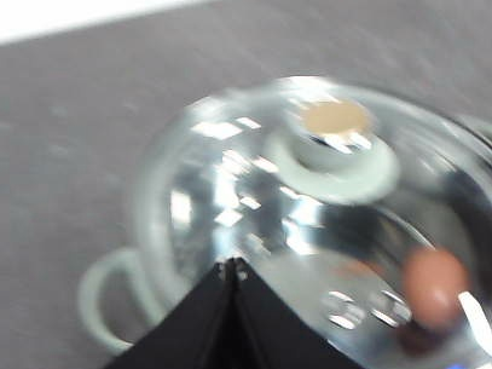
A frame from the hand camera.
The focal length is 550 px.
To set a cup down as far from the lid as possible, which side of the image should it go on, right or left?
Left.
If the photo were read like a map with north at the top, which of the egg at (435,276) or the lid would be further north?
The lid.
